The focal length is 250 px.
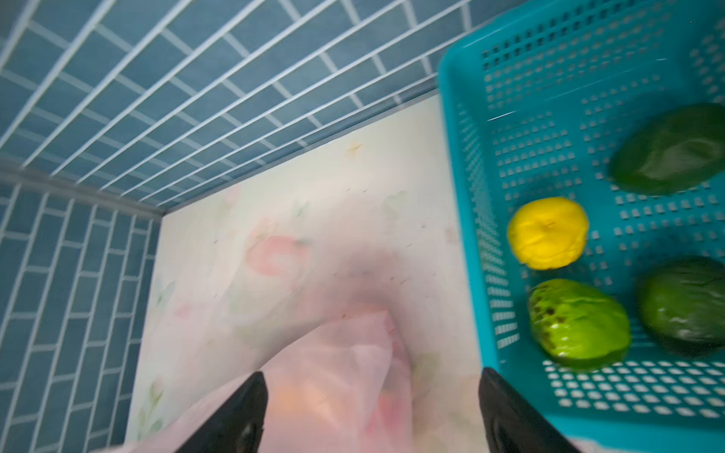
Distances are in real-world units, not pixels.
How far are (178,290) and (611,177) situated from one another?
2.688 ft

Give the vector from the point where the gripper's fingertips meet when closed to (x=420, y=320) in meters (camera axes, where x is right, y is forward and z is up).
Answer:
(0.071, 0.246, -0.055)

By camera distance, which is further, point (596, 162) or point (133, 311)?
point (133, 311)

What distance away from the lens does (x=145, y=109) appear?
0.440 meters

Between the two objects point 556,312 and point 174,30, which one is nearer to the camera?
point 556,312

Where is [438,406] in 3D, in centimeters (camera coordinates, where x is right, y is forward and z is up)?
(8.5, 30.7, -19.1)

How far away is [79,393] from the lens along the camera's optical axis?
582mm

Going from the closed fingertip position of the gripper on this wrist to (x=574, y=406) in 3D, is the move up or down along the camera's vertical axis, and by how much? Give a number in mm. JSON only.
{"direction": "down", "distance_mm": 67}

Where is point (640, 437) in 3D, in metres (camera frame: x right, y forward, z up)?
(0.171, 0.160, -0.119)

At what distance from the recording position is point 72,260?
0.608 metres

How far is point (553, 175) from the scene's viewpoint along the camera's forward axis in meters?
0.305

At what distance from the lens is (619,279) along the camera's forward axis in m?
0.258

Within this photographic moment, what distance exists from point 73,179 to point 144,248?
0.217 metres

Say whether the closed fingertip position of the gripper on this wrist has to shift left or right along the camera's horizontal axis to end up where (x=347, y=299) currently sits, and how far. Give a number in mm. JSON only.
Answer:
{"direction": "left", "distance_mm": 31}

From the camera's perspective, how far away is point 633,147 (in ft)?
0.772

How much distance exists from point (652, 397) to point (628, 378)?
0.092ft

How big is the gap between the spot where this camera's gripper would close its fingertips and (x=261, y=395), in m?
0.037

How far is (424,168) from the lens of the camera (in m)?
0.390

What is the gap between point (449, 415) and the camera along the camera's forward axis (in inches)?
11.80

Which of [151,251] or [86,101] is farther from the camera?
[151,251]

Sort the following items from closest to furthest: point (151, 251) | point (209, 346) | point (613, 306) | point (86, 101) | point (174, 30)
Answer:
point (613, 306) < point (174, 30) < point (86, 101) < point (209, 346) < point (151, 251)

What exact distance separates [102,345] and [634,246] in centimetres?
102.5

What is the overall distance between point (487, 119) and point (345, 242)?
10.55 inches

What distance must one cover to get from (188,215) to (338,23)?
1.990 ft

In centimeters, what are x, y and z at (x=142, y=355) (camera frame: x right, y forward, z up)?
(-56.4, 63.6, -28.0)

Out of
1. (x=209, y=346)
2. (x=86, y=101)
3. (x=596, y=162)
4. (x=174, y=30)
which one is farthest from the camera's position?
(x=209, y=346)

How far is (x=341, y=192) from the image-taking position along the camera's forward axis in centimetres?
45.6
